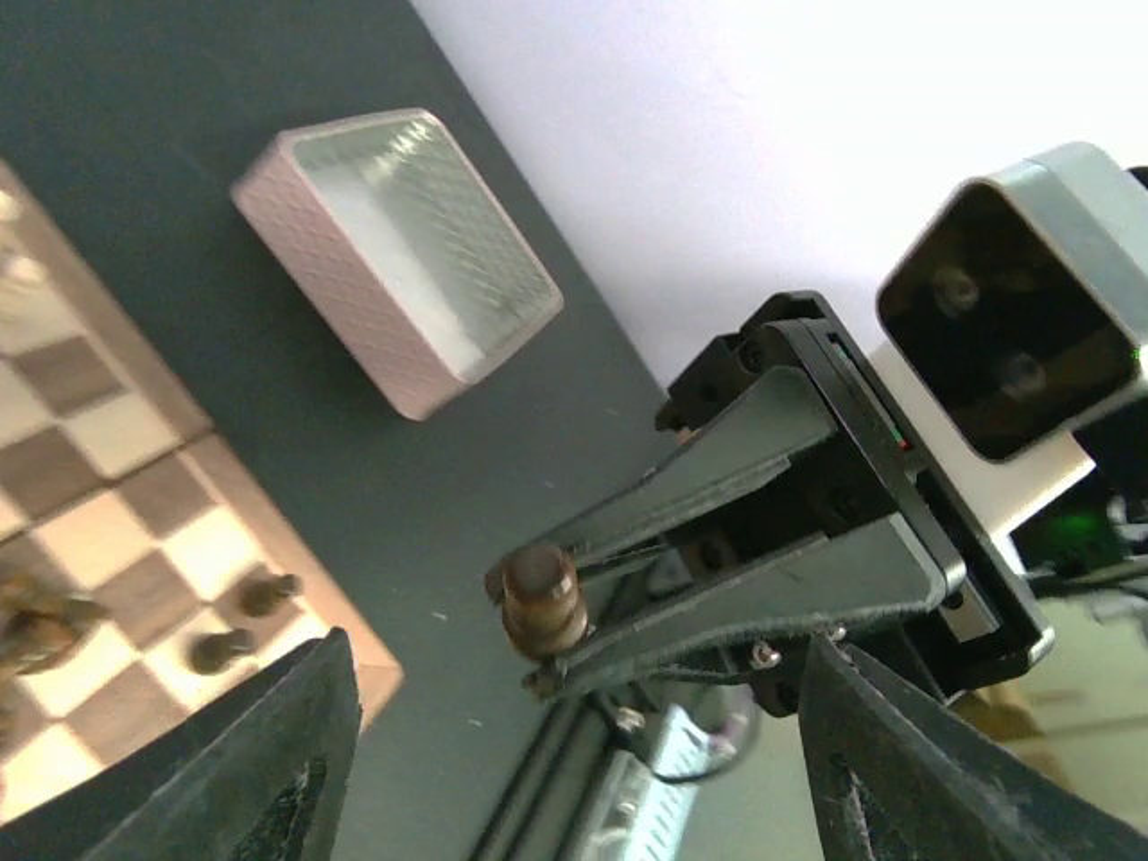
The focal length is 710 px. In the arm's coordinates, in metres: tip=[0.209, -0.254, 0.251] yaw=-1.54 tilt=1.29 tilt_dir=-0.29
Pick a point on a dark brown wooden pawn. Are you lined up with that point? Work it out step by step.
Dark brown wooden pawn: at (264, 596)
Spot straight below the gripper: below the image
Gap right in the image ≈ 0.036 m
Gap up in the image ≈ 0.096 m
Image right, in the arm's axes = (cos(yaw), sin(yaw)) = (cos(-1.54), sin(-1.54)) = (0.031, -1.000)
Image up, in the arm's axes = (-sin(yaw), cos(yaw)) = (1.000, 0.031)
Move = gap right · image right + gap up · image up = 0.036 · (0.031, -1.000) + 0.096 · (1.000, 0.031) = (0.097, -0.033) m
Goal = tip + move = (0.209, -0.254) + (0.097, -0.033) = (0.306, -0.287) m
Length of the move = √(0.097² + (-0.033)²) = 0.102 m
Lined up (within 0.02 m)? 0.102 ≥ 0.02, so no
